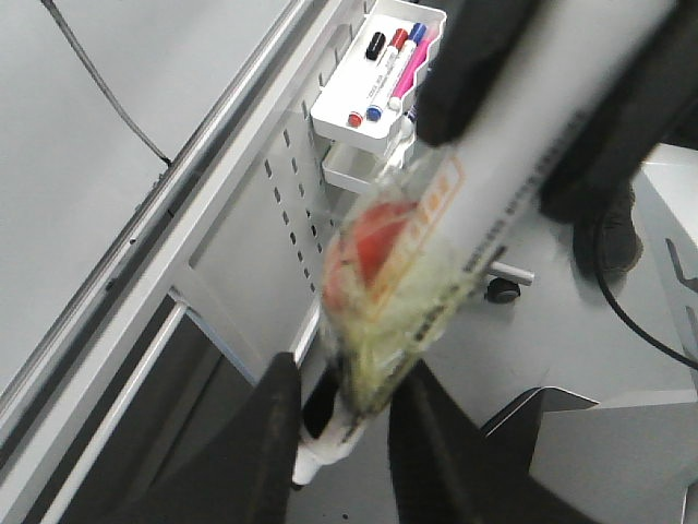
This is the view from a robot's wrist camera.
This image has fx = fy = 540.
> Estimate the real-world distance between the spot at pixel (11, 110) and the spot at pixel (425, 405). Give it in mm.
I get 241 mm.
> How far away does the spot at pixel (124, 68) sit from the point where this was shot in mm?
About 299 mm from the camera.
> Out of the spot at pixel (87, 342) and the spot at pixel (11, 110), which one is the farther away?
The spot at pixel (87, 342) sits farther back.
